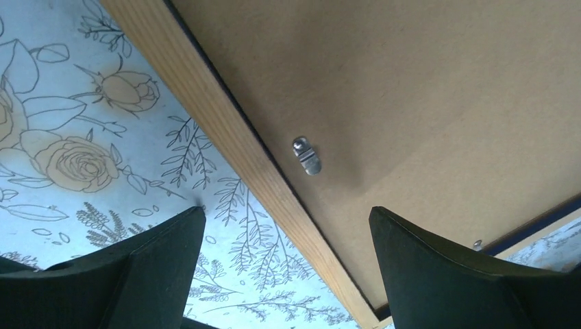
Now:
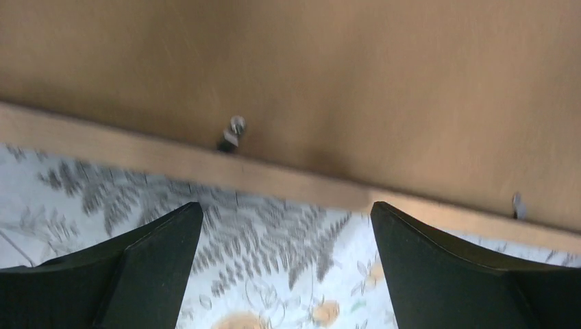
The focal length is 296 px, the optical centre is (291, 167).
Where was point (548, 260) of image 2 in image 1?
[563, 228]
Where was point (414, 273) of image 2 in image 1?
on the gripper
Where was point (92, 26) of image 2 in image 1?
out of view
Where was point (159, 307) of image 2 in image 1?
on the gripper
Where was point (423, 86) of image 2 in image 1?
out of view
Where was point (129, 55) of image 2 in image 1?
out of view
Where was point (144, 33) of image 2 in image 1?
out of view
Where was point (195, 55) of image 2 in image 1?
out of view
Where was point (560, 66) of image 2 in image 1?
out of view
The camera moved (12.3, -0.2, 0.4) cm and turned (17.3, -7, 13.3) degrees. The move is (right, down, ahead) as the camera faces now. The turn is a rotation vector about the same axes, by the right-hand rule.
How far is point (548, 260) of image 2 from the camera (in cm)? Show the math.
Same point in image 1: (563, 228)
Lens distortion: small
Corrected for the turn = (563, 228) rotated by (-17.3, 7, -13.3) degrees = (689, 258)
Shift in x = 689 - 548 = 141 px
Pixels from centre = 689 - 291 = 398 px
Depth = (focal length * move right - pixels from centre * move ahead) / shift = (296 * 12.3 - 398 * 0.4) / 141 = (3640.8 - 159.2) / 141 = 3481.6 / 141 = 24.7 cm
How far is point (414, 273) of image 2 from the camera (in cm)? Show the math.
Same point in image 1: it moves with the camera, so can't triangulate
Estimated depth ~ 9.8 cm
